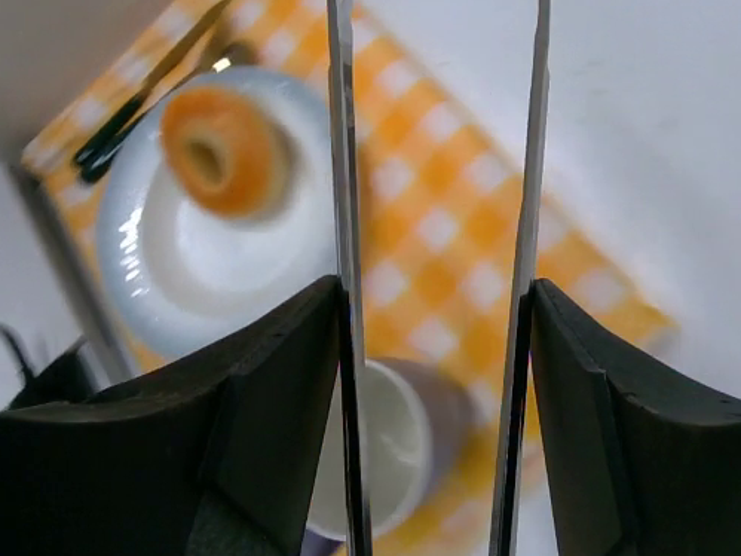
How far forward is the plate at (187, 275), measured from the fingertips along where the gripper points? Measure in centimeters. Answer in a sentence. Along where the gripper points, the separation between its tips and the plate is 15.3 cm.
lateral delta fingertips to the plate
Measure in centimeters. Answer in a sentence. With respect to the gripper tips, the lateral displacement of the plate is 18.9 cm to the left.
